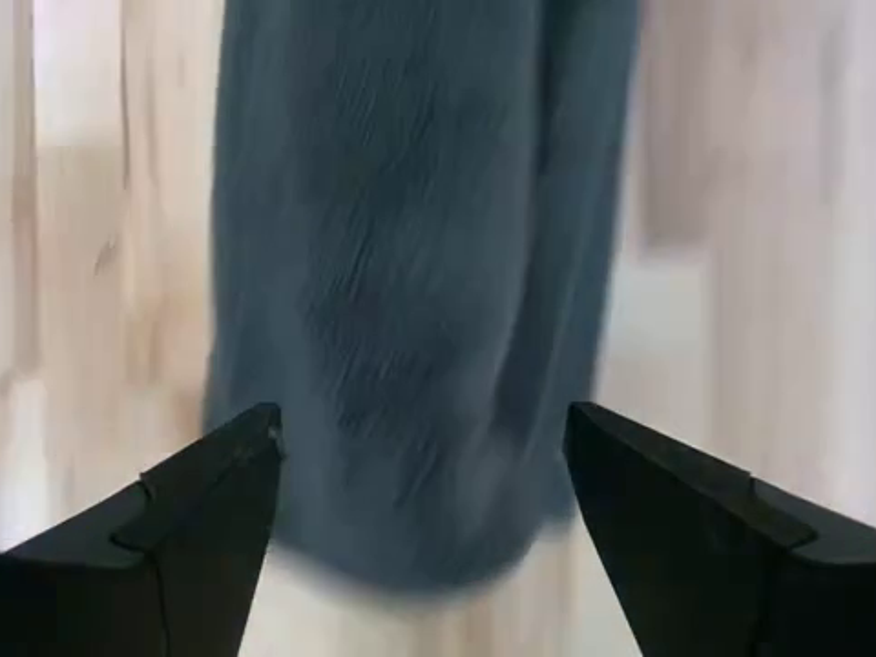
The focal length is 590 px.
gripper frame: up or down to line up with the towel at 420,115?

up

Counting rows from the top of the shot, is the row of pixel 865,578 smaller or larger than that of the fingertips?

larger

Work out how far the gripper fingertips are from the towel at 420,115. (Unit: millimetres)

142 millimetres

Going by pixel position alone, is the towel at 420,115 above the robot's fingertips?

yes

